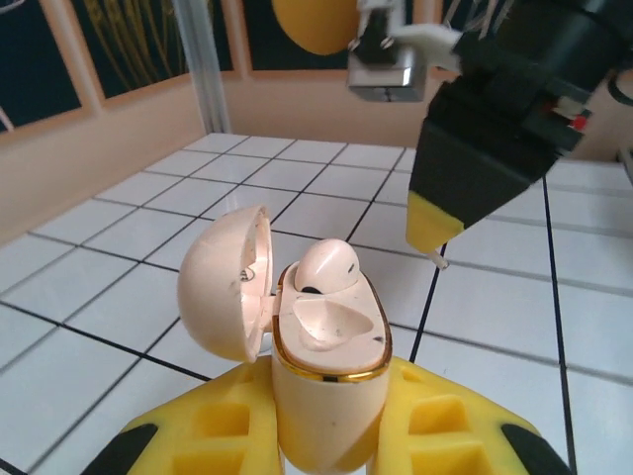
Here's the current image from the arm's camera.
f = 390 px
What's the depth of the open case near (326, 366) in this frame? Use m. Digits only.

0.063

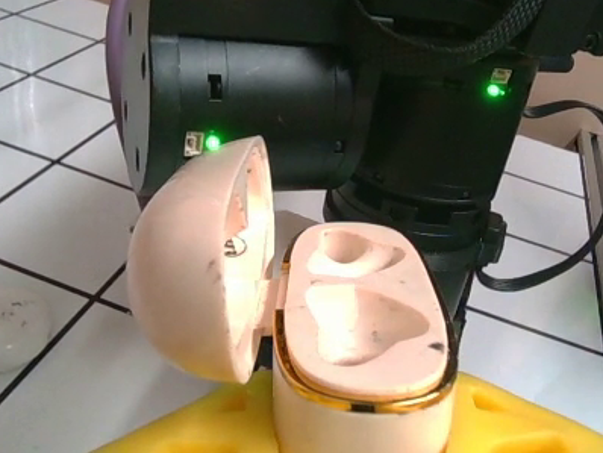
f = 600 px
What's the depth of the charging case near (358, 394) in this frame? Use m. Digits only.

0.062

